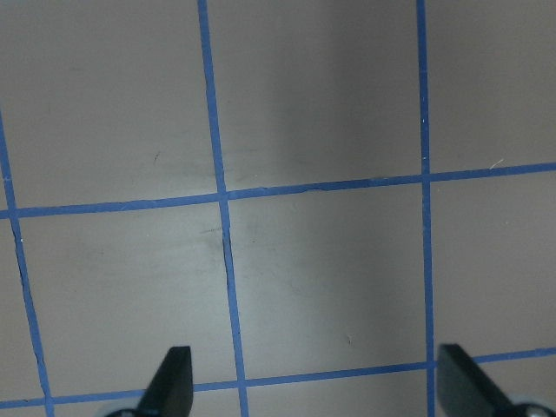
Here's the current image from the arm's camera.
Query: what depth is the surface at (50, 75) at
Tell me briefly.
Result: Roughly 17.3 inches from the viewpoint.
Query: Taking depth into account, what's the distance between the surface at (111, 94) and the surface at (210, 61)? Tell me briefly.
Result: Somewhere around 4.6 inches.
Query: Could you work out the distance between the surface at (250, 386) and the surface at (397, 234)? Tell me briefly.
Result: About 10.3 inches.
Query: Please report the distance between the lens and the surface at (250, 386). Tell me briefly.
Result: About 19.9 inches from the camera.
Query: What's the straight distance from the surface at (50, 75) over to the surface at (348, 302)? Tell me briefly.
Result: ~16.9 inches
